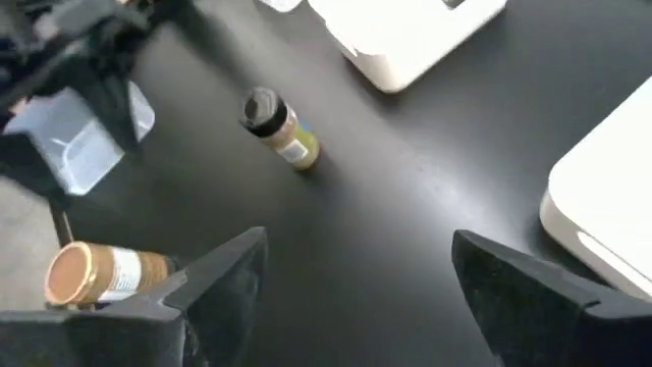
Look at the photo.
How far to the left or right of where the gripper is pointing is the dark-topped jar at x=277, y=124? Seen from the wrist camera, the dark-topped jar at x=277, y=124 is offset from the fingertips by 2.4 inches left.
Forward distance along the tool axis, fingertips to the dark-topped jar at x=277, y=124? Along where the gripper points, the separation between its tips and the dark-topped jar at x=277, y=124 is 8.4 inches.
